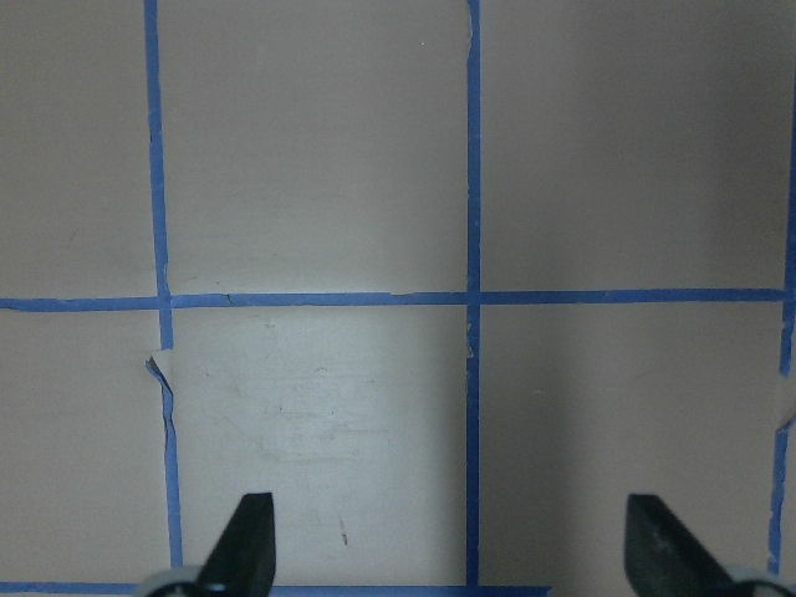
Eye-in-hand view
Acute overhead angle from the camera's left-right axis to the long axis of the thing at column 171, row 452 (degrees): 85°
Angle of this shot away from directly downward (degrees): 5°
